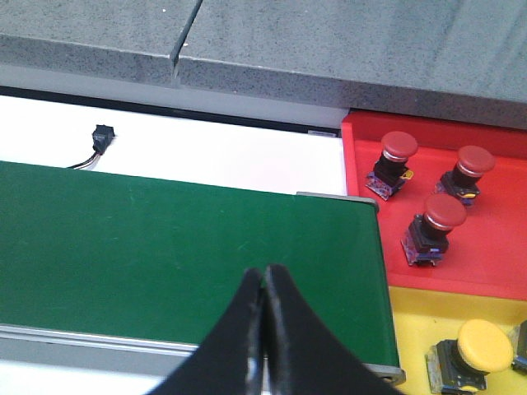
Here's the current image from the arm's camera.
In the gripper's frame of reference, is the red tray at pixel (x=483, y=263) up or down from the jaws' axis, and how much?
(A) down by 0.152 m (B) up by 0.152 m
(A)
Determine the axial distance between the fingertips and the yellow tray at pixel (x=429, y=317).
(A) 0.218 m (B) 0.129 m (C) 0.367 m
(A)
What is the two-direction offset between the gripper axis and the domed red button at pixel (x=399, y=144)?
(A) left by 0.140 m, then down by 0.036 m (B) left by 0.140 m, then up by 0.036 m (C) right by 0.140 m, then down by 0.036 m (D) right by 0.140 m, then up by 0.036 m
(C)
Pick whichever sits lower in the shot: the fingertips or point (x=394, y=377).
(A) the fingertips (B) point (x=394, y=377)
(B)
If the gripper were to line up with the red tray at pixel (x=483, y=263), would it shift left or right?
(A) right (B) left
(A)
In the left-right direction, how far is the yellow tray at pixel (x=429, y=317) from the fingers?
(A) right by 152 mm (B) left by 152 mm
(A)
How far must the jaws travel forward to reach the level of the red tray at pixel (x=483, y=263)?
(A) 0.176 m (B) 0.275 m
(B)
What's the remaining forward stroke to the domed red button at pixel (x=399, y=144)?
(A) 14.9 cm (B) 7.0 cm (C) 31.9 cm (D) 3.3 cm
(C)
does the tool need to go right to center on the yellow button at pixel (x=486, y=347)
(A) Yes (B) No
(A)
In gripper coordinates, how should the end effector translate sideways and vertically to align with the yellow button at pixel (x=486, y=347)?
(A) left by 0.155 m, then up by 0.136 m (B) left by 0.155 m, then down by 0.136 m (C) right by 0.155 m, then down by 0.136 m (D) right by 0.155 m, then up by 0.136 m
(C)
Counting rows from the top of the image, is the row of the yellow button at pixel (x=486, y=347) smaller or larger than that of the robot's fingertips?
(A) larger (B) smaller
(A)
